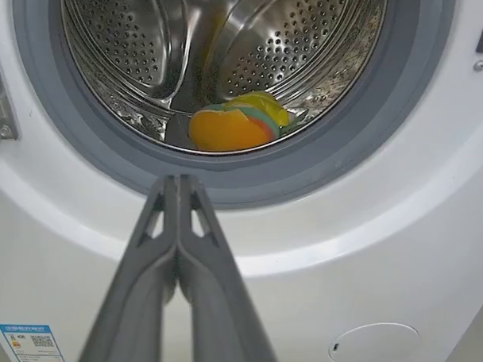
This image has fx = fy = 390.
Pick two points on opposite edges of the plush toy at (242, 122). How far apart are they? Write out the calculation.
Actual size: about 16.1 cm
Edge pixels: (191, 139), (284, 109)
Apparent size = sqrt((284 - 191)^2 + (139 - 109)^2) = 98 px
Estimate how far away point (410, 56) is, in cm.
30.7
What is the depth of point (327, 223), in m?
0.407
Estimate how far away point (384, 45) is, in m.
0.340
